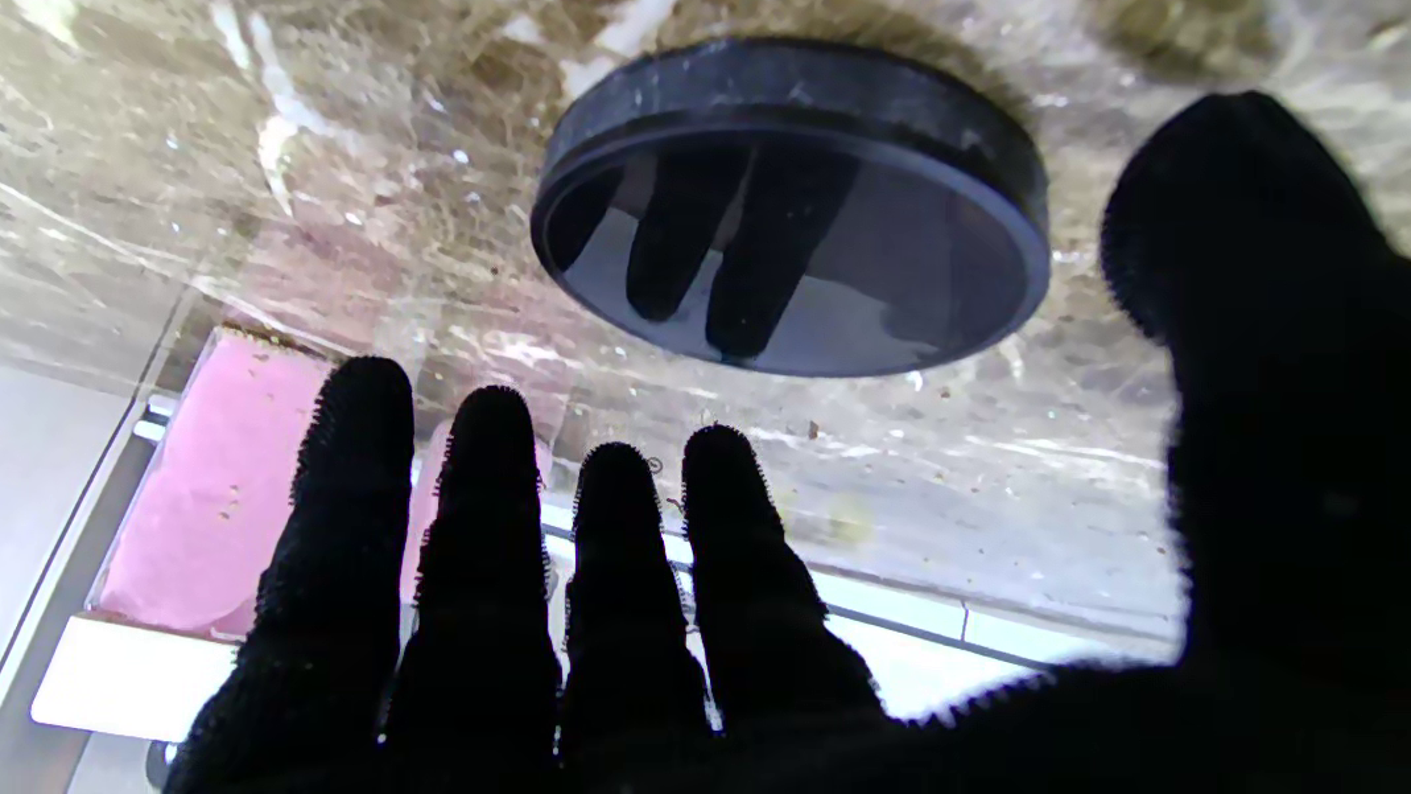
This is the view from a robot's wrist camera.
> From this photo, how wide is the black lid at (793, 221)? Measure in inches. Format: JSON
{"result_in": 3.0}
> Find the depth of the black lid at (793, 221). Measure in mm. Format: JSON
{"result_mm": 107}
